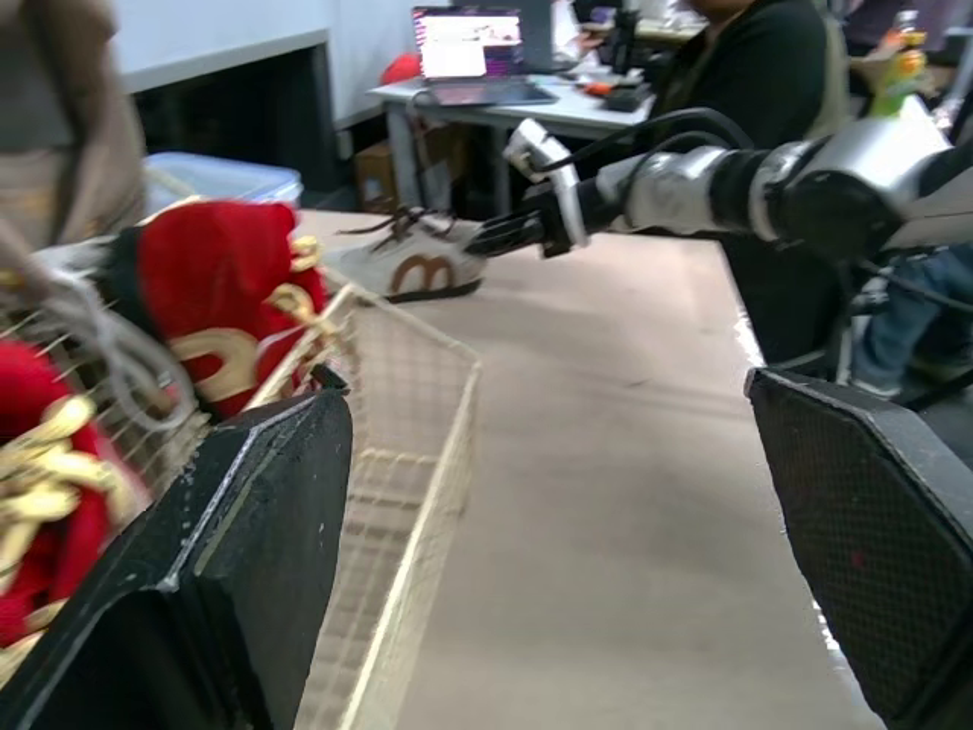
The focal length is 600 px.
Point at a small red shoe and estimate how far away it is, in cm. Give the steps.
Pixel: (210, 277)
Edges: (161, 213), (288, 350)
Span in pixels = sqrt((288 - 161)**2 + (350 - 213)**2) = 187 px
Actual span ~ 6.9 cm
Distance from the camera = focal length * actual span / span in pixels = 600 * 6.9 / 187 = 22.1 cm
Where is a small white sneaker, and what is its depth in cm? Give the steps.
Pixel: (420, 262)
Edges: (399, 212), (407, 300)
Span in pixels = sqrt((407 - 399)**2 + (300 - 212)**2) = 88 px
Actual span ~ 8.0 cm
Distance from the camera = focal length * actual span / span in pixels = 600 * 8.0 / 88 = 54.5 cm
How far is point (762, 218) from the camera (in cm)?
40.0
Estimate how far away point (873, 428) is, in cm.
7.1
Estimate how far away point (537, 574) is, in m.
0.321
